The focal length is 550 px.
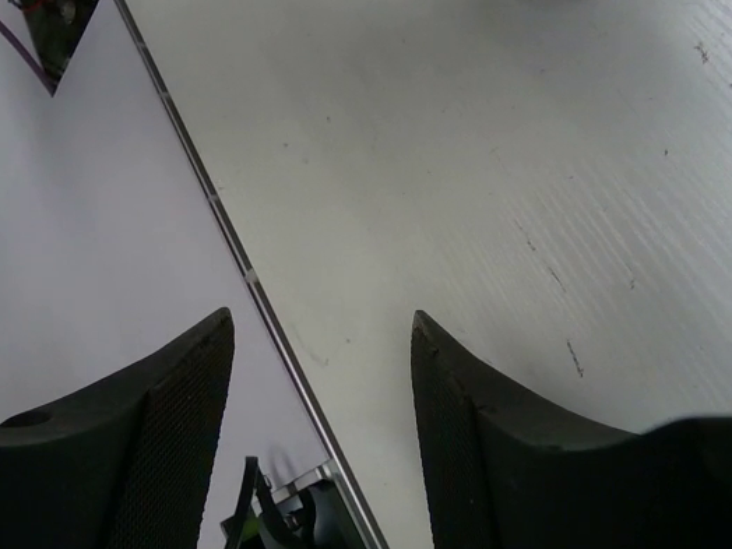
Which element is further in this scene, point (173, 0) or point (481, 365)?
point (173, 0)

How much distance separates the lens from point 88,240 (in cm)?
46.8

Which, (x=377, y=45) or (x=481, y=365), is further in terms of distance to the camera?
(x=377, y=45)

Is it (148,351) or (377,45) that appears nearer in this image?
(377,45)

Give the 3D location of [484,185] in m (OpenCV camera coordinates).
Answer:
(0.054, -0.041, 0.253)

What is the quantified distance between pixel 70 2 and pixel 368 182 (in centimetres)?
36.5

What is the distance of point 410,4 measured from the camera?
0.270 metres

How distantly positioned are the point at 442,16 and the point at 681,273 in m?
0.157

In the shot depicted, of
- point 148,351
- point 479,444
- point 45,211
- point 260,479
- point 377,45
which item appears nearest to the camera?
point 479,444

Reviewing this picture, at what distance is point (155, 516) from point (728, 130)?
0.713ft

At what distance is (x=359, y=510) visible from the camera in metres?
0.308

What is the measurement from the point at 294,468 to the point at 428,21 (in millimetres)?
262

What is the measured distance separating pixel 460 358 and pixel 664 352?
142 millimetres

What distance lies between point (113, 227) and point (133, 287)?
2.22 inches

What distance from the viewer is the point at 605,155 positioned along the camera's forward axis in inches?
8.75

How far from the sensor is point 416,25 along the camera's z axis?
0.880 feet

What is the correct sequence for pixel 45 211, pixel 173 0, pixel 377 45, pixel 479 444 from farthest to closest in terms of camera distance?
pixel 45 211 → pixel 173 0 → pixel 377 45 → pixel 479 444

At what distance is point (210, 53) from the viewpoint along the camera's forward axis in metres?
0.361

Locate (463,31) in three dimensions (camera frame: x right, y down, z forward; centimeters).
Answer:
(4.5, -11.4, 25.4)

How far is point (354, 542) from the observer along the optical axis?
307 millimetres

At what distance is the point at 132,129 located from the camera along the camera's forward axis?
1.372 feet

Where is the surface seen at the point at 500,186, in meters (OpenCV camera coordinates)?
(0.061, -0.040, 0.248)

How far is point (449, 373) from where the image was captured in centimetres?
10.1
